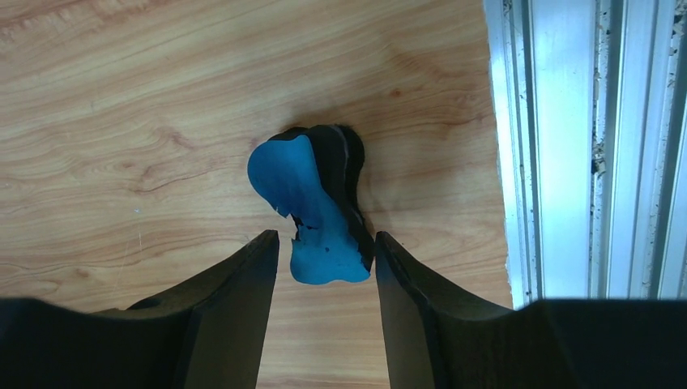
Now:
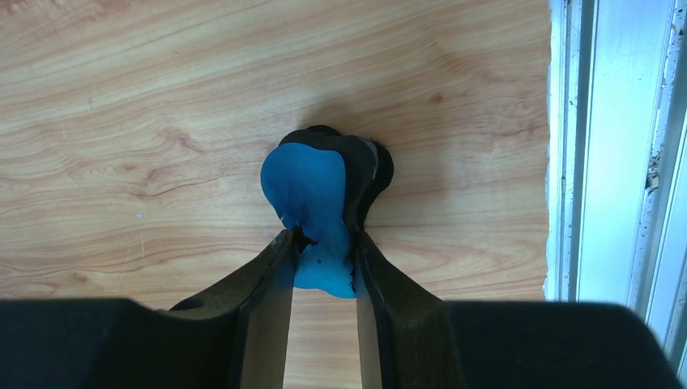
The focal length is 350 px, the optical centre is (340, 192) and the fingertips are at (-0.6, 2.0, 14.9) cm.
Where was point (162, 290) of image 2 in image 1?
[158, 283]
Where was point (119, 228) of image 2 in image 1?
[118, 223]
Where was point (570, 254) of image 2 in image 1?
[534, 238]
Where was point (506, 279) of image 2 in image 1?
[472, 260]
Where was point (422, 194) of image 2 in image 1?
[392, 181]
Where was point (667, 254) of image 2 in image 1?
[617, 234]
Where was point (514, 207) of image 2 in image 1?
[472, 190]
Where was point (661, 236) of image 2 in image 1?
[610, 217]
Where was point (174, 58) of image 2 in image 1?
[166, 64]
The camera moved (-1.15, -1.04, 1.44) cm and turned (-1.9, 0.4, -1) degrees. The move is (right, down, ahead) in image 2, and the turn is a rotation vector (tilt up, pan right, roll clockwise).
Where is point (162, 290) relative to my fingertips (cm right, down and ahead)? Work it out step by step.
In image 1: (158, 283)
Lens distortion: small
With the camera's turn undone = (158, 283) rotated by (1.9, -0.4, 1) degrees = (155, 268)
Shift in y = 268 − 290 = -22 px
Pixels from centre = 268 − 192 = 76 px
Depth = (focal length × move down − pixels from centre × move ahead) / shift = (350 × (-1.04) − 76 × 1.44) / (-22) = (-364 − 109.44) / (-22) = -473.44 / (-22) = 21.5 cm
Right of the camera ≈ -11.1 cm
Down from the camera ≈ 6.1 cm
Offset = (right, down, depth) − fingertips = (-11.1, 6.1, 21.5) − (-0.6, 2.0, 14.9) = (-10.5, 4.1, 6.6) cm
If I closed now, would that point be between the fingertips? no
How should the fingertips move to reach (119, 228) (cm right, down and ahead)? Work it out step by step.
In image 1: (118, 223)
Lens distortion: small, but there's too little parallax to triangulate reliably
Estimated depth ≈ 18.6 cm
Right of the camera ≈ -11.9 cm
Down from the camera ≈ 2.0 cm
Offset = (right, down, depth) − fingertips = (-11.9, 2.0, 18.6) − (-0.6, 2.0, 14.9) = (-11.3, 0.0, 3.7) cm
If I closed now, would that point be between the fingertips? no
